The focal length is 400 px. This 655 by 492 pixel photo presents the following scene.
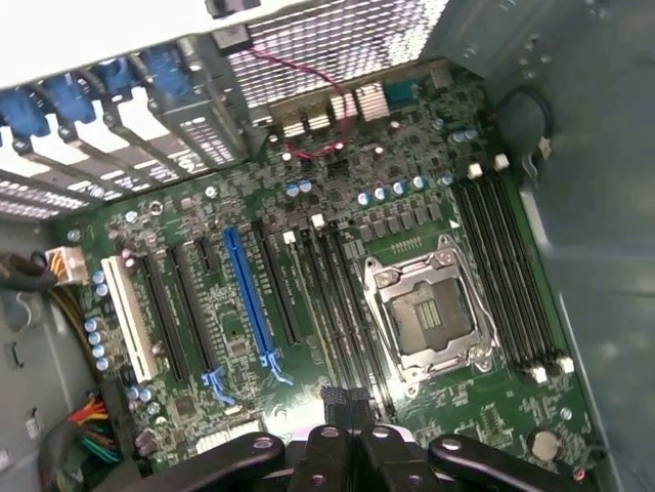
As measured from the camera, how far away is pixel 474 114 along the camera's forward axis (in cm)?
29.8

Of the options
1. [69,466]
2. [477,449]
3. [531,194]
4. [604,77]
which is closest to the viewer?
[477,449]

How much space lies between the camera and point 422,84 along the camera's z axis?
0.291m

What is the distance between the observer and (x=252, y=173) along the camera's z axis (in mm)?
290

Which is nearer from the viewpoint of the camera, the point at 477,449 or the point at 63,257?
the point at 477,449

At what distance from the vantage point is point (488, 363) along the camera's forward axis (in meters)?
0.290

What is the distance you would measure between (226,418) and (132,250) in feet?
0.446

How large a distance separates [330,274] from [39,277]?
0.178m

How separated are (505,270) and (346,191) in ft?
0.424

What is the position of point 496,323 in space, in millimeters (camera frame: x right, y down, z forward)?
(122, 52, 289)

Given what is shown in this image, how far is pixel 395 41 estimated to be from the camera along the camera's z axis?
8.87 inches

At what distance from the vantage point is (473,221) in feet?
0.960

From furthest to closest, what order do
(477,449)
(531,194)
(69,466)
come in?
(531,194)
(69,466)
(477,449)

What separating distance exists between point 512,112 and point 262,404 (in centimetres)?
26.7

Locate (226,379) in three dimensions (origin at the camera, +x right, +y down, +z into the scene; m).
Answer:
(-0.071, 0.091, 0.285)

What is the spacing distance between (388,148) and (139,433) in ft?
0.880

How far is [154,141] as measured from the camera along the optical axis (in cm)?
20.8

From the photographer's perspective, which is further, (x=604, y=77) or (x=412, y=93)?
(x=412, y=93)

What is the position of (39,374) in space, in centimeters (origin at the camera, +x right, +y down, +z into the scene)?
(-17.0, 7.3, 23.6)

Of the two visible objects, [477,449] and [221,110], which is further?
[221,110]

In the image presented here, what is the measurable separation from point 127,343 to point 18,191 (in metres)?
0.113

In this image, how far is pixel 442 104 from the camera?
0.297 m

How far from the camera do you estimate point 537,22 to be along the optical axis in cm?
19.1
